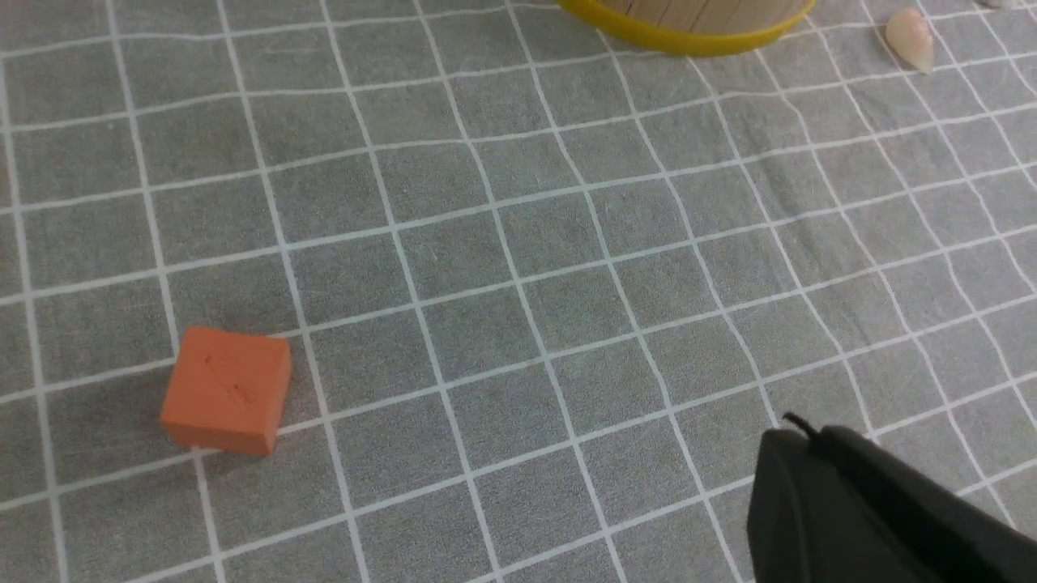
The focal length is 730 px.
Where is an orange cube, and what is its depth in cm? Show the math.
Location: (228, 389)
Opposite edges: (217, 450), (235, 333)
Size in pixels = √((235 - 217)² + (450 - 333)²) = 118 px
Real size ≈ 4.5 cm
Distance = focal length · real size / size in pixels = 730 · 4.5 / 118 = 27.8 cm
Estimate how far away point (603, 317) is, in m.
0.346
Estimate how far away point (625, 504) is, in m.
0.311
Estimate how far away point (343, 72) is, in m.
0.368
